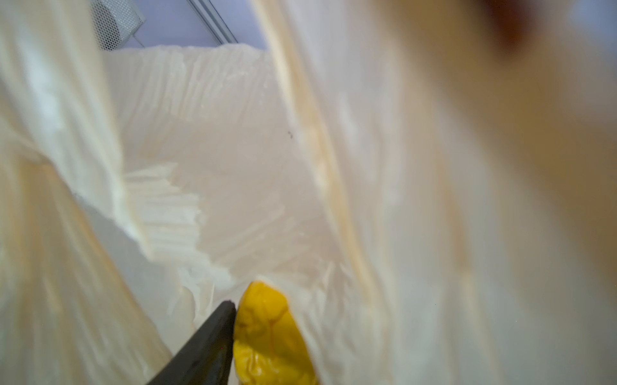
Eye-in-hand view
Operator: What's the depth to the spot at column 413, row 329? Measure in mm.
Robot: 217 mm.
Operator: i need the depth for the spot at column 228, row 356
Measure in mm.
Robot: 86 mm.
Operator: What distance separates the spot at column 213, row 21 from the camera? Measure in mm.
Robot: 519 mm.
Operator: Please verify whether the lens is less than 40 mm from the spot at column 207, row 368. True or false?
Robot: False.
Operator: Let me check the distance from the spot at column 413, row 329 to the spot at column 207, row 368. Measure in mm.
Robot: 218 mm.
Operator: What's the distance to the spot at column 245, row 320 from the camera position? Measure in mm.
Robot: 82 mm.
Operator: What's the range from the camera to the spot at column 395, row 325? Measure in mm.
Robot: 77 mm.
